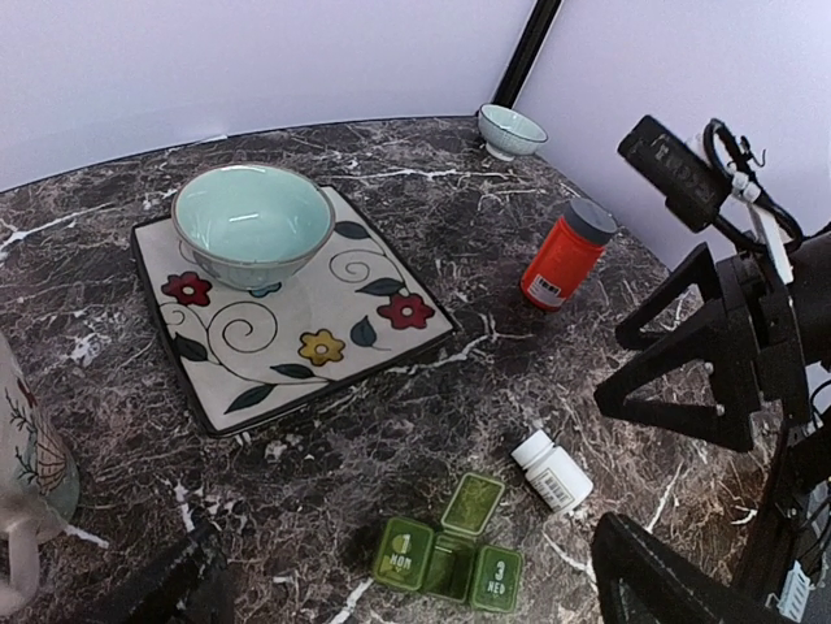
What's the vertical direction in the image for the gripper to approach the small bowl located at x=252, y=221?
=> up
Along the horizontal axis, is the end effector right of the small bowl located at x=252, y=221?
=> yes
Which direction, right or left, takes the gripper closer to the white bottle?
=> right
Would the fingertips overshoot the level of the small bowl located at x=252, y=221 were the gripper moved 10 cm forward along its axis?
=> no
